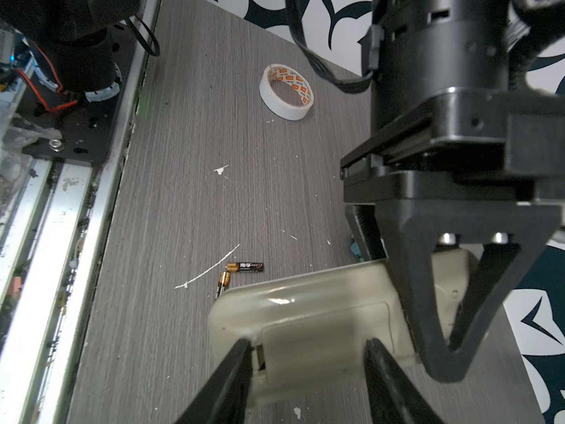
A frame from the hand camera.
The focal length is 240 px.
Suppose a sheet of paper hides the photo's right half. Would most of the metal rail at [78, 205] be hidden?
Answer: no
If the gripper were lined up over the metal rail at [78, 205] but meant to reach the remote control at [308, 315], which way should it shift in the image, left or right?
Answer: right
If the screen darkens row by row starting at the top, which of the remote control at [308, 315] or the metal rail at [78, 205] goes dark first?
Answer: the metal rail
If the gripper ignored the item closer to the image's bottom edge, which of the remote control at [308, 315] or the metal rail at [78, 205] would it pick?
Answer: the metal rail
